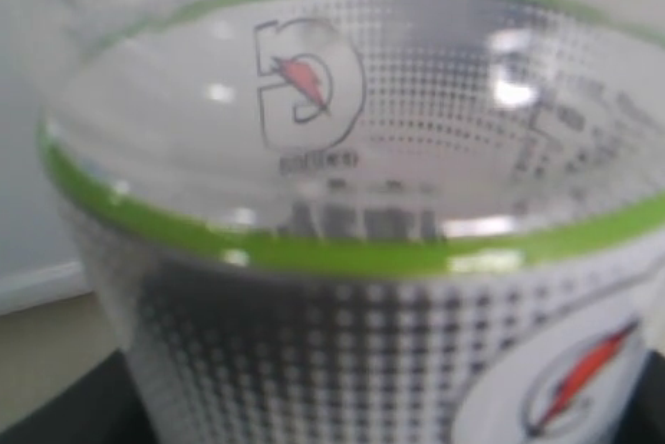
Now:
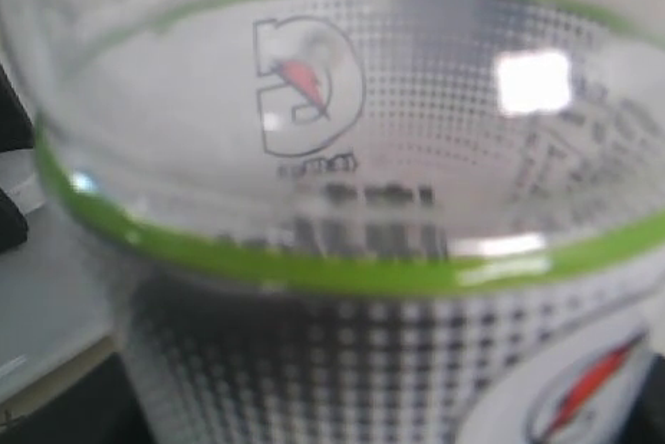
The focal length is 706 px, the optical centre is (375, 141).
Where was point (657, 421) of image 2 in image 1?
on the gripper
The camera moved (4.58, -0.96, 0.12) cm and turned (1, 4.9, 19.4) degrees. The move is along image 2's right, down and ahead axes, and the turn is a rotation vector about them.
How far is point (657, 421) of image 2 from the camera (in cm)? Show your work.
Same point in image 1: it moves with the camera, so can't triangulate
Depth ≈ 7.2 cm
